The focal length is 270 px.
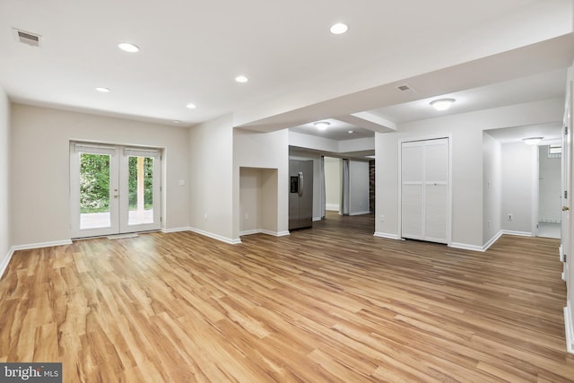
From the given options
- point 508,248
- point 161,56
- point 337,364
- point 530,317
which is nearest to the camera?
point 337,364

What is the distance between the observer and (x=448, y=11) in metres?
2.18

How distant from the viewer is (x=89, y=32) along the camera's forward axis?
256 cm

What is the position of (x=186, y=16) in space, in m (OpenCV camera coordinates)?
(-0.86, -1.50, 2.31)

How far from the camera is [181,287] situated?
10.5ft

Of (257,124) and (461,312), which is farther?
(257,124)

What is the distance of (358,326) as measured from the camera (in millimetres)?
2311

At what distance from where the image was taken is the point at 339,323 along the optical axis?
2.37 meters

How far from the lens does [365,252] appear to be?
4.85 m

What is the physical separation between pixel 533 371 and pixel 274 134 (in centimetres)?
548

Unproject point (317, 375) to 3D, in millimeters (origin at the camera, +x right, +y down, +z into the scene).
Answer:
(196, 1167, 1711)

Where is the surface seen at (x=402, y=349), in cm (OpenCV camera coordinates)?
(85, 116, 199)

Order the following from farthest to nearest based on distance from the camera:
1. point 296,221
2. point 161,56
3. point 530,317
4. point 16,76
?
point 296,221 → point 16,76 → point 161,56 → point 530,317

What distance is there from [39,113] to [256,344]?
5952 mm

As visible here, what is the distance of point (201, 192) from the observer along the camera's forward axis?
257 inches

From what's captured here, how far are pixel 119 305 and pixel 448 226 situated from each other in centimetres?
550

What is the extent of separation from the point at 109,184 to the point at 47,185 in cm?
109

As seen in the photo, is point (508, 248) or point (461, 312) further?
point (508, 248)

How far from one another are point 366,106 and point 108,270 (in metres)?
4.27

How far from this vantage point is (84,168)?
18.9ft

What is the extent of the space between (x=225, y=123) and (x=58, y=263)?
367cm

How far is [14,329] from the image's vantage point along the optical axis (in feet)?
7.29

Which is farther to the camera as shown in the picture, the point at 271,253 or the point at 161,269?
the point at 271,253
